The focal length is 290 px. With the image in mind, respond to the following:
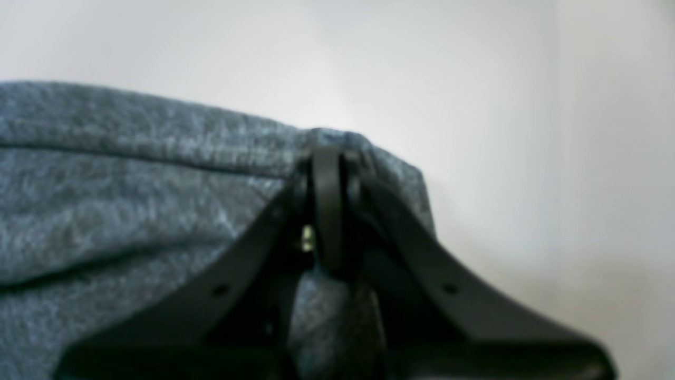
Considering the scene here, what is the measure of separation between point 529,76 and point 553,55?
24 millimetres

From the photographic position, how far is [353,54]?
5.42 inches

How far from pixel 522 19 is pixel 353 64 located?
107 millimetres

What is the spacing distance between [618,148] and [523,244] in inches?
3.31

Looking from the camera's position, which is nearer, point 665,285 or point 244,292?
point 244,292

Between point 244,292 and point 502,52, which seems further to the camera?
point 502,52

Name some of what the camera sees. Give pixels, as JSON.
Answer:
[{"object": "t-shirt", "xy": [132, 184]}]

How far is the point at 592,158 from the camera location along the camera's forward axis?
0.482 ft

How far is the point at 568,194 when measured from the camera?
0.139 metres

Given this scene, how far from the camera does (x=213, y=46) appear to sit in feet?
0.415

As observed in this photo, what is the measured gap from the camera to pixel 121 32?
0.397ft

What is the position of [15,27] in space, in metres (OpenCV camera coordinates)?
(-0.132, -0.066, 0.114)

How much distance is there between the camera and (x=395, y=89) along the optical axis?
0.449 ft

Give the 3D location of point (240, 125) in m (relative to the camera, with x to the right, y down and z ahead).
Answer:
(-0.039, -0.026, 0.115)

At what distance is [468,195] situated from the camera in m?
0.129

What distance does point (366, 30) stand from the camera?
0.467 ft

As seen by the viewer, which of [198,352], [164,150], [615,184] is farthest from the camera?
[615,184]

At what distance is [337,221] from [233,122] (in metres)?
0.059
